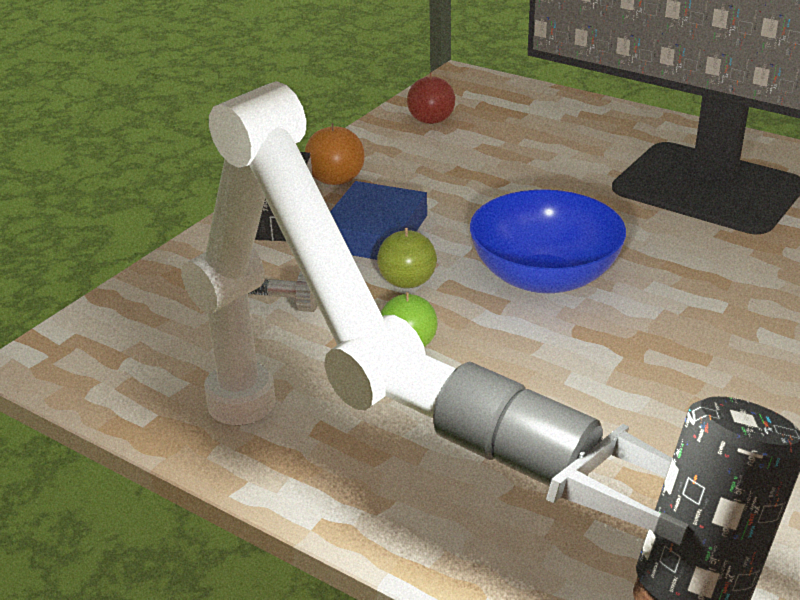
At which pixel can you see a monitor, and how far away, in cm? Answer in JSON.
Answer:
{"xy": [703, 62], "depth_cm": 136.8}

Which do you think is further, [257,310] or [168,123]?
[168,123]

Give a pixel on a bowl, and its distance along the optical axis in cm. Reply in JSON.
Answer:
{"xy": [547, 239], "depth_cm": 133.6}

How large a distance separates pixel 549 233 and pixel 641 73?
26.9 centimetres

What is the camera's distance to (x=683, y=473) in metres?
0.681

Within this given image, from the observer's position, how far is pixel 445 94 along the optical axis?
1602 millimetres

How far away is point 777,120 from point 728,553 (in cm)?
279.5

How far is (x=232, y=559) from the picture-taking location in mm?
1869

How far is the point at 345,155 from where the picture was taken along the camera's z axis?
56.87 inches

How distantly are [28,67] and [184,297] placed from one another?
108.69 inches

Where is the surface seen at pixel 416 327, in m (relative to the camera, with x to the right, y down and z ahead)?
(0.017, 0.029, 1.141)

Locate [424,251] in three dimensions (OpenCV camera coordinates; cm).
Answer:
(2.8, -5.6, 124.4)

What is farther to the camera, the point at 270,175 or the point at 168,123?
the point at 168,123

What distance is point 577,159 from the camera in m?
1.535

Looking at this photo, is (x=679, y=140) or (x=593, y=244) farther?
(x=679, y=140)

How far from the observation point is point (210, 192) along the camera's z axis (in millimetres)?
2950

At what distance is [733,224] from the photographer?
136.2cm

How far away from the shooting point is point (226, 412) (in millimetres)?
1072

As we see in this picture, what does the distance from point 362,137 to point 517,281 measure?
0.488 m
